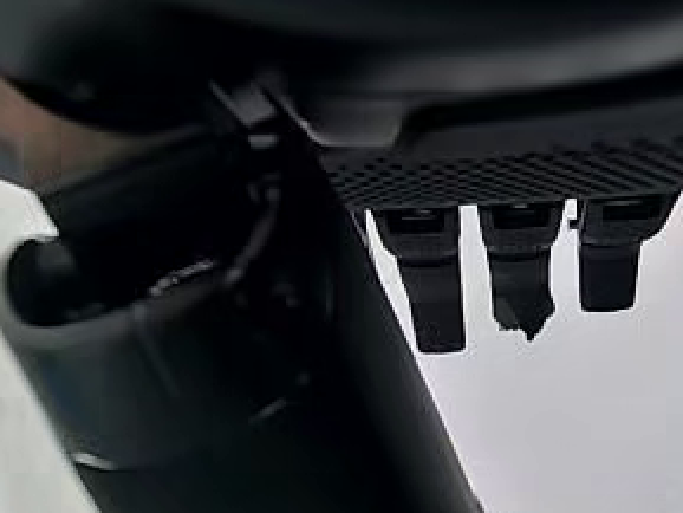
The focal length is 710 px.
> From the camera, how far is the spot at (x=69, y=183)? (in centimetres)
The depth of the spot at (x=69, y=183) is 6.7 cm.
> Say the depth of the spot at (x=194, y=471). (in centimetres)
The camera is separated from the spot at (x=194, y=471) by 6.9 cm.
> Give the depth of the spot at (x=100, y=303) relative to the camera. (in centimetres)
The spot at (x=100, y=303) is at a depth of 7.1 cm.
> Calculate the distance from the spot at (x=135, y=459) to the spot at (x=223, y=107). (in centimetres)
Measured point to point, the spot at (x=135, y=459) and the spot at (x=223, y=107) are 3.3 cm apart.
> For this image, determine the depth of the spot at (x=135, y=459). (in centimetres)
From the lens, the spot at (x=135, y=459) is about 6.8 cm away.
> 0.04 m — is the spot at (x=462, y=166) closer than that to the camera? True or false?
false
